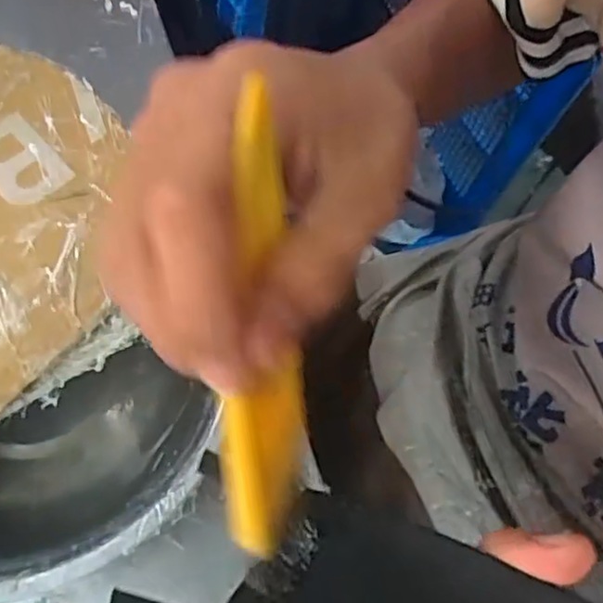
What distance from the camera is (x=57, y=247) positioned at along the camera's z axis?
0.885 ft

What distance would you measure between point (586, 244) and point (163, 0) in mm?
356

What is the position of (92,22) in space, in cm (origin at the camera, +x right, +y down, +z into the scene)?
(-13.9, -18.3, 40.7)

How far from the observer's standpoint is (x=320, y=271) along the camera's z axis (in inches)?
6.56

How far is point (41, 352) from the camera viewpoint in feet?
0.84

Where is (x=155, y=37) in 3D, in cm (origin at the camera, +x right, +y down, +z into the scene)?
(-9.6, -17.1, 40.6)

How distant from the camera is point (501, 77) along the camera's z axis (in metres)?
0.35

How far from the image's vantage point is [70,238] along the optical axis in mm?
272

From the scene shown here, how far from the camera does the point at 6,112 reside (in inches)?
11.48

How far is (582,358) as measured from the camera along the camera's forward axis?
0.37 metres

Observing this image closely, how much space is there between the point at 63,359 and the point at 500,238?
336mm

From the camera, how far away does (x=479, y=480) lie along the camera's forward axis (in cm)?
39.9

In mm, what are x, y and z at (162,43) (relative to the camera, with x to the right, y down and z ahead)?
(-91, -167, 405)

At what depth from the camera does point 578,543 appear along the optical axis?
0.19 meters
